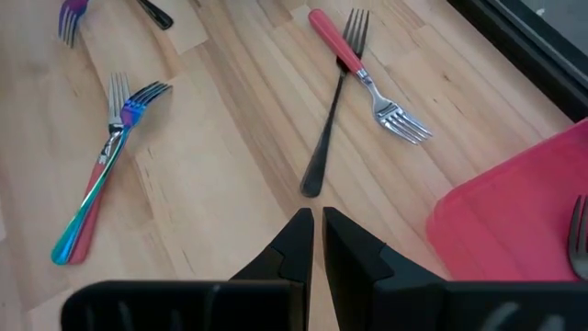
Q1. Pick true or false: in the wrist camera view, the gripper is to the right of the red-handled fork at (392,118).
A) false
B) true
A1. A

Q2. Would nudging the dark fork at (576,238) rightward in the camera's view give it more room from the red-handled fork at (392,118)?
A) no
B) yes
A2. B

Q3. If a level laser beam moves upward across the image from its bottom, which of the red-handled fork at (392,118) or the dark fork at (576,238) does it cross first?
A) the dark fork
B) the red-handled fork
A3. A

